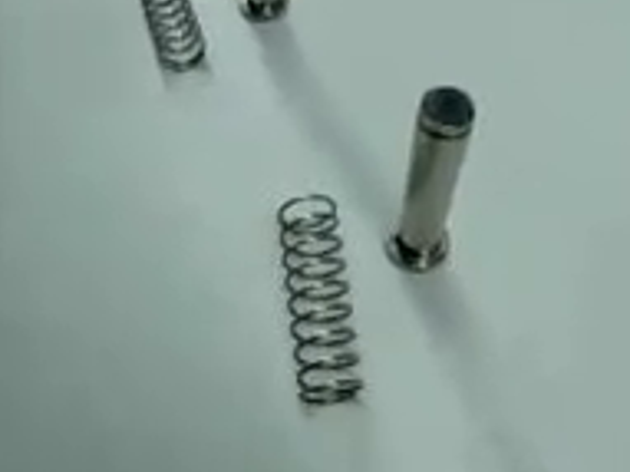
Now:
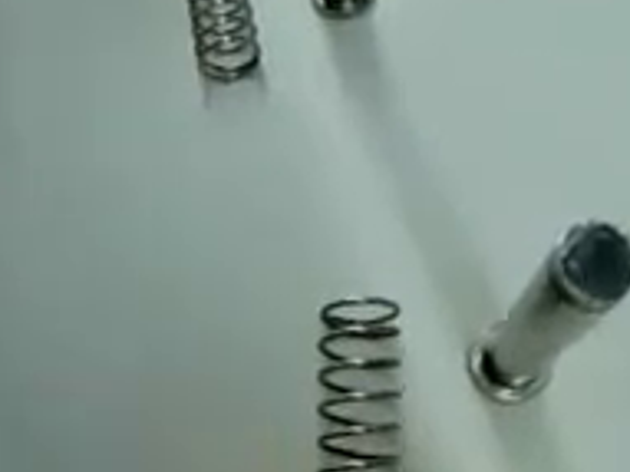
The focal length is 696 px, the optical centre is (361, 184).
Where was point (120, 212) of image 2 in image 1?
[107, 168]
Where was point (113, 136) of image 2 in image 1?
[95, 115]
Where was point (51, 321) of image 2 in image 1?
[58, 253]
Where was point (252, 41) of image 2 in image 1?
[198, 37]
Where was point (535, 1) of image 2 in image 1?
out of view
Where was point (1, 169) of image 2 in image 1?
[5, 149]
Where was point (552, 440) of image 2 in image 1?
[458, 296]
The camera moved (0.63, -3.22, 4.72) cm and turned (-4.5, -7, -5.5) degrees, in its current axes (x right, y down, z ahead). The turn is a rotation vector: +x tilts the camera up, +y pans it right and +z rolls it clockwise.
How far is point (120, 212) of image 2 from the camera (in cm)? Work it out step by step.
Same point in image 1: (107, 168)
Lens distortion: too large to triangulate
Depth by eye ~ 15.1 cm
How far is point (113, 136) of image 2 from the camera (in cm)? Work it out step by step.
Same point in image 1: (95, 115)
Lens distortion: too large to triangulate
Depth by eye ~ 16.0 cm
